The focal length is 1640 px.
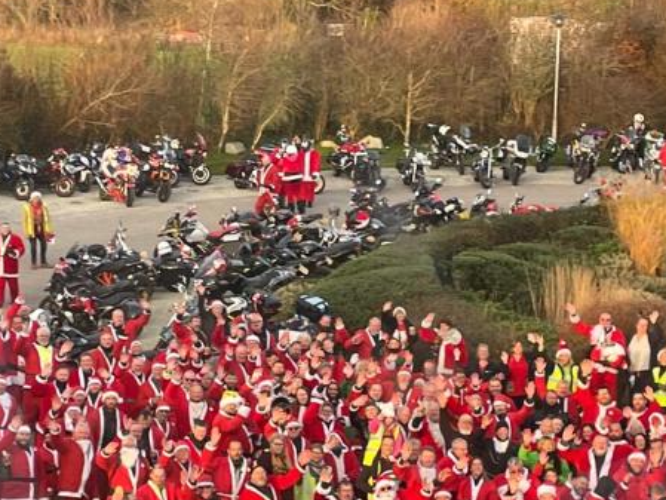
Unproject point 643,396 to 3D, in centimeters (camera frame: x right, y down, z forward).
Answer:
(261, 124, 1377)

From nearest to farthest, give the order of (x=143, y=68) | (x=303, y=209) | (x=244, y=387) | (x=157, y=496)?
(x=157, y=496), (x=244, y=387), (x=303, y=209), (x=143, y=68)

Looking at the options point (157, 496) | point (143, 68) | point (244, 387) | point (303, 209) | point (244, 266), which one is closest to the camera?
point (157, 496)

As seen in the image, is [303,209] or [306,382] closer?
[306,382]

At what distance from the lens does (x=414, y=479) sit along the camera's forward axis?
12217mm

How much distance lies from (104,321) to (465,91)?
24.0 meters

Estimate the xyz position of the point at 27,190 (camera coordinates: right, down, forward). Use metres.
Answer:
(-6.00, -1.17, 32.18)

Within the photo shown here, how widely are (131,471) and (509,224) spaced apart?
46.0 ft

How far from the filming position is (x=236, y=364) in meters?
15.5

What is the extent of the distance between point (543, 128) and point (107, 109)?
11603mm

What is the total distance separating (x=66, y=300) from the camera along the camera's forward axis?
20.4 m

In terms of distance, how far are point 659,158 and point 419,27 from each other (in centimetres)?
1292

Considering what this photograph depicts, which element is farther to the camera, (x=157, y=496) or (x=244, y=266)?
(x=244, y=266)

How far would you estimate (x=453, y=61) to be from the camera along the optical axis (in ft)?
139

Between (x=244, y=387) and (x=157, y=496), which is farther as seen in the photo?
(x=244, y=387)

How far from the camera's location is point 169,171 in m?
32.3

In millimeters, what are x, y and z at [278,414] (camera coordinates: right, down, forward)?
(-444, 1333, 13242)

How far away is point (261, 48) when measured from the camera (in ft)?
133

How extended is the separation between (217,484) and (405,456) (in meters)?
1.45

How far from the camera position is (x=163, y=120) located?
38.7 m

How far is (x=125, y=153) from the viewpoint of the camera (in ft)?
106

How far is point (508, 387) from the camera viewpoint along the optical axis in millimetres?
15788

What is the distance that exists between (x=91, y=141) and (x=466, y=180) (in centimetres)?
866
